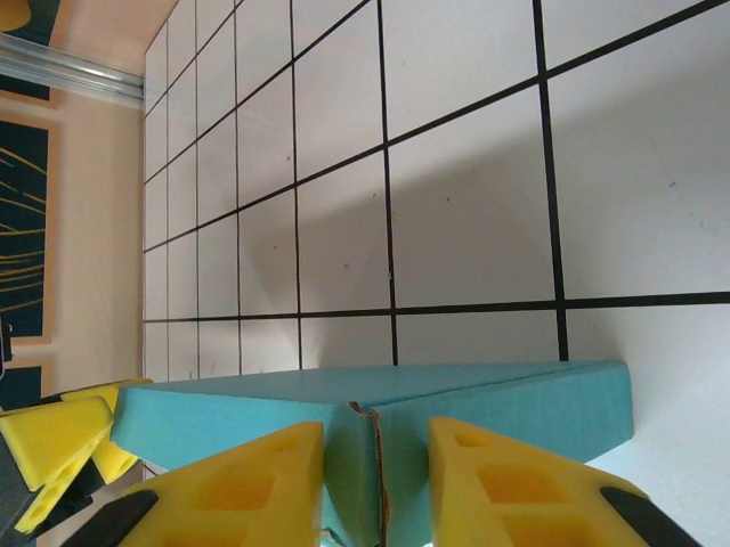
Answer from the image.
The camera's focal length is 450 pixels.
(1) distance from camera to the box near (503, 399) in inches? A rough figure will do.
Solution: about 4 inches
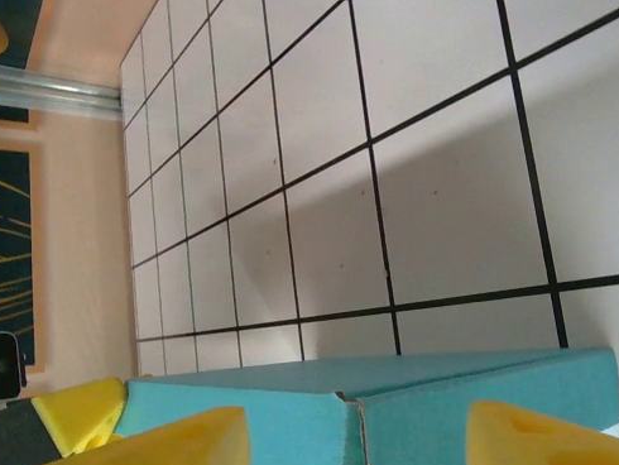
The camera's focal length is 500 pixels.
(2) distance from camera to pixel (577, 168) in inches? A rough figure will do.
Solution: about 8 inches
